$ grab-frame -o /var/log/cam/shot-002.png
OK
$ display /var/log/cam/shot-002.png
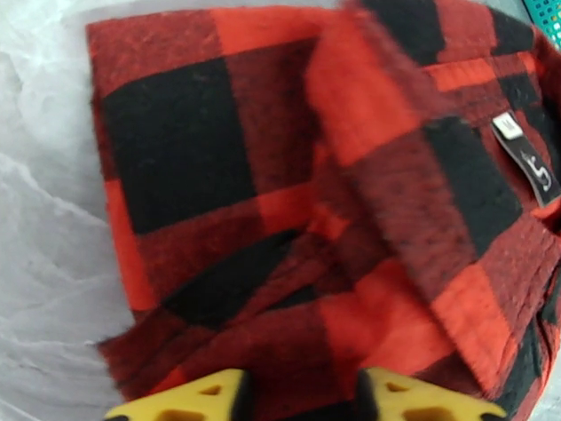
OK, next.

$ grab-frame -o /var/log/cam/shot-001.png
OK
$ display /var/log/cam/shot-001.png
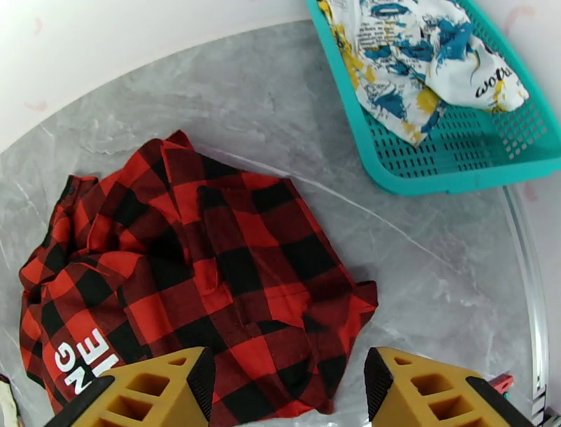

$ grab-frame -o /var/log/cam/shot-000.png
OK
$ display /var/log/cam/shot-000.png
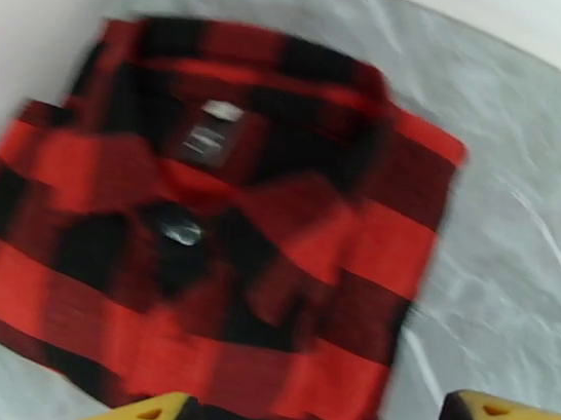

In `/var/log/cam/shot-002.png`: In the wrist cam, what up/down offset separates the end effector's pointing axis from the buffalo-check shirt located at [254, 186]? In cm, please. 3.6 up
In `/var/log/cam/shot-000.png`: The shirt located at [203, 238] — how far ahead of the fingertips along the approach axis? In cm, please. 9.4
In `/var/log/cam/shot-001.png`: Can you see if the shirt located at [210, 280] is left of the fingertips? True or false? True.
